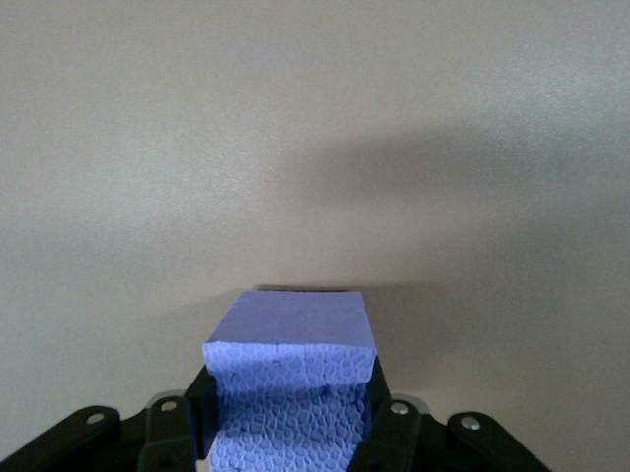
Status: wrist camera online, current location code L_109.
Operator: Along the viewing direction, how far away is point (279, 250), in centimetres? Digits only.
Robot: 19.6
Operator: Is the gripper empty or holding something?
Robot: Holding something
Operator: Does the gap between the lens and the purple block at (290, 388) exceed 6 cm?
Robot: Yes
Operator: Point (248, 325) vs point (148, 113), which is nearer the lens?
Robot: point (248, 325)
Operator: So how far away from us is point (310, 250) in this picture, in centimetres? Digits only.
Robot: 19.5
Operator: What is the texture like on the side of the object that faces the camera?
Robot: It has a bumpy, pebbled texture with a network of cell-like bumps.
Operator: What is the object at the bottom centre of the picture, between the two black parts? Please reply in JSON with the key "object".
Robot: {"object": "purple-blue foam-like block"}
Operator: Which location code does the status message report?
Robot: The status message reports location code L_109.
